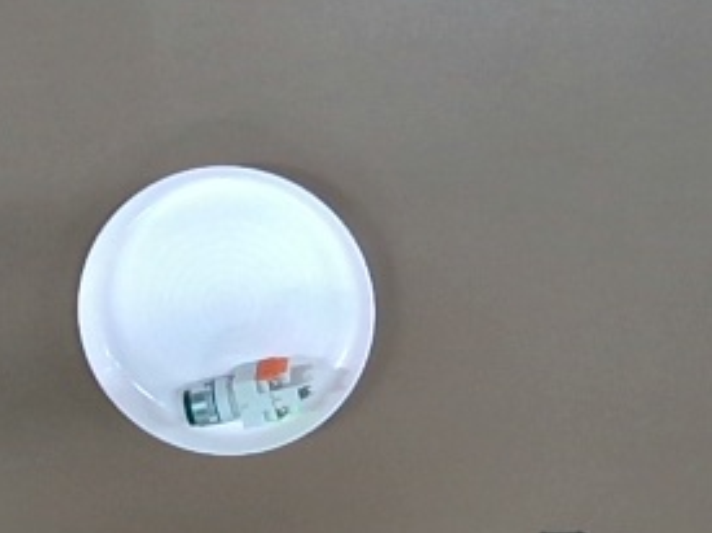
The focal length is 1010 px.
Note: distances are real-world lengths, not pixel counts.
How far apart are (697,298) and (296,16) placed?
30.7 centimetres

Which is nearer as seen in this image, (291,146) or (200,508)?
(291,146)

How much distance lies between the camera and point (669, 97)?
61.7 cm

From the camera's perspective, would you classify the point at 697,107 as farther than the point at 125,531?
No

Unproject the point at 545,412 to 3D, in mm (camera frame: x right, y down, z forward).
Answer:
(120, 93, 658)

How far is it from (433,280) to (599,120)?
143 mm

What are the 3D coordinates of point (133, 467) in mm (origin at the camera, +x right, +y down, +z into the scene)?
(-146, 131, 662)

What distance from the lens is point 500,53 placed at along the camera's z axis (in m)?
0.610

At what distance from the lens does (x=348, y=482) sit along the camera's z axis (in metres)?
0.666

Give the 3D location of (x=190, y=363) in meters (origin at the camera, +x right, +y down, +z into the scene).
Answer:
(-0.106, 0.061, 0.643)

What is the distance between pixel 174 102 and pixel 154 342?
153mm

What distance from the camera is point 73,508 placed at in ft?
2.188

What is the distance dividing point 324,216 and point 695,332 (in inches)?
9.70

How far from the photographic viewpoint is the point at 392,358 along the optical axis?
649mm

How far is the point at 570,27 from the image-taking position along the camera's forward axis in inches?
23.92

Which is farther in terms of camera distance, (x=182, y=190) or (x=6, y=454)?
(x=6, y=454)

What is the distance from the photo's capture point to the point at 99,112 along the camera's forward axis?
613 mm

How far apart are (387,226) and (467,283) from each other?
0.062 m

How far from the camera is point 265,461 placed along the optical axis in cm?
66.2

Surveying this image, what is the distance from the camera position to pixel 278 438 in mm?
638

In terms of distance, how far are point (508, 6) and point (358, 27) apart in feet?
0.302
